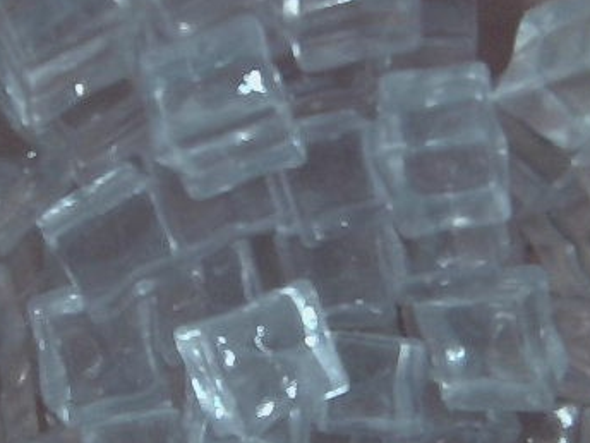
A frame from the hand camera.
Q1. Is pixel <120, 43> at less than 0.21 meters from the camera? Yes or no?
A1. Yes

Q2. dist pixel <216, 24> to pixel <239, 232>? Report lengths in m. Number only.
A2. 0.042

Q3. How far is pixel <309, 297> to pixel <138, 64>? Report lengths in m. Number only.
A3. 0.053

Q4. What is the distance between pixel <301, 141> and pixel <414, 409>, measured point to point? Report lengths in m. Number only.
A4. 0.064

